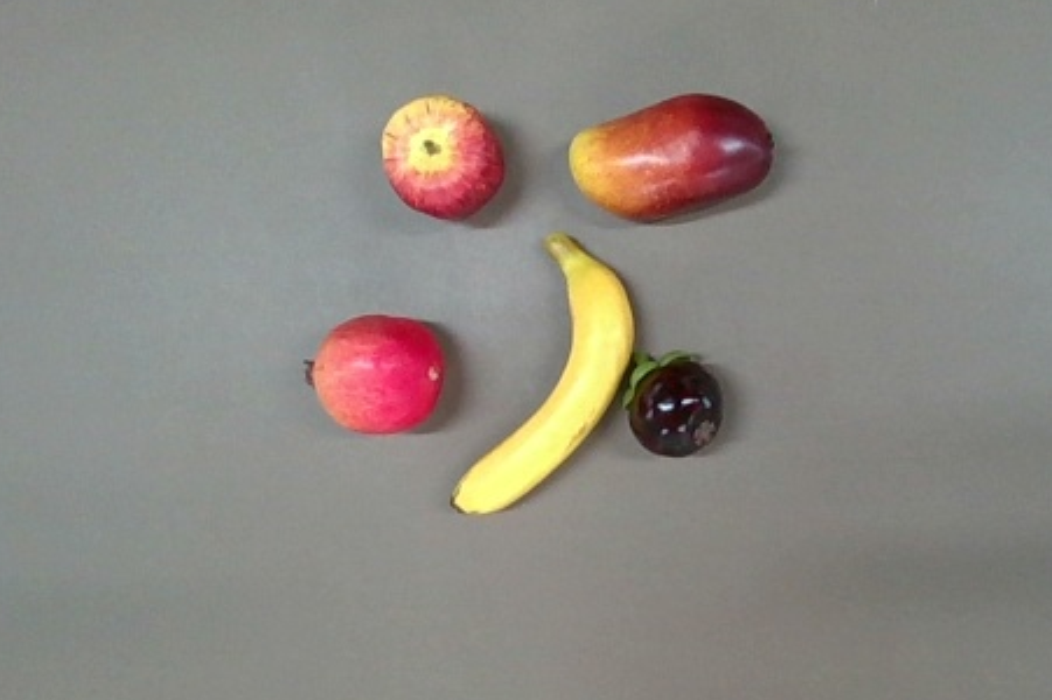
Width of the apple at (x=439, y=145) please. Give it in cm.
About 7.2 cm

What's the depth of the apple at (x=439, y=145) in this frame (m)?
About 0.524 m

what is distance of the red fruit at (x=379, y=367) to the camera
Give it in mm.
About 542 mm

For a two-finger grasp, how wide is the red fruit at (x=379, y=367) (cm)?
About 8.2 cm

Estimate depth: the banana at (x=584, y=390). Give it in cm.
About 56.4 cm

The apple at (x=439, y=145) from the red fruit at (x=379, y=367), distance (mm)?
About 134 mm

